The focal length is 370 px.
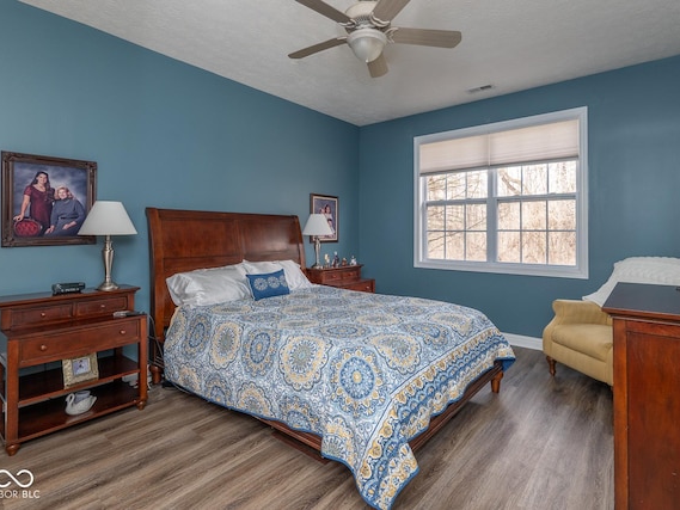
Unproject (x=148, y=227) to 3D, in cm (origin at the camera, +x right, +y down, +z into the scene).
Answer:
(-171, -25, 343)

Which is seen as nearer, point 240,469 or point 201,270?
point 240,469

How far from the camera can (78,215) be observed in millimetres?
3007

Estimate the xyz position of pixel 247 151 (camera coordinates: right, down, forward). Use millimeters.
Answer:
(-1019, -1158, 4225)

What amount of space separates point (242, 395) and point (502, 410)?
189 cm

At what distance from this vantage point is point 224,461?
220 cm

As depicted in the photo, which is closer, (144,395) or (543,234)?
(144,395)

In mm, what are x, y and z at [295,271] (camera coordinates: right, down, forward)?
(-475, 182, 4099)

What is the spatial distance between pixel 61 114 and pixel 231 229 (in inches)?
64.1

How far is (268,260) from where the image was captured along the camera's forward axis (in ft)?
14.0

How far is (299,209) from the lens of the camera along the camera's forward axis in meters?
4.84

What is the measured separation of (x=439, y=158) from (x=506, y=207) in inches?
42.9

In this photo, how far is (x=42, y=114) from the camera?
286 cm

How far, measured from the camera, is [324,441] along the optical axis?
1.94 metres

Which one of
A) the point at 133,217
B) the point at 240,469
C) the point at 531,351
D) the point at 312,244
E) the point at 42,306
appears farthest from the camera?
the point at 312,244

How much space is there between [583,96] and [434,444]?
3.73 metres

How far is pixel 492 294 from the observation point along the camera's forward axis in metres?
4.50

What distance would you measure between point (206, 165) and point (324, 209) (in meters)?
1.76

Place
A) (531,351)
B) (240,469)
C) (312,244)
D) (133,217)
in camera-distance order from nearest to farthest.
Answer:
(240,469), (133,217), (531,351), (312,244)

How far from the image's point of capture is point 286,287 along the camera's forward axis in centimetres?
365

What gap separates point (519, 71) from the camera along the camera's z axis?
3.65m

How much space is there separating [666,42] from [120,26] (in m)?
4.51

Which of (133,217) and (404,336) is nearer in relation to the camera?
(404,336)
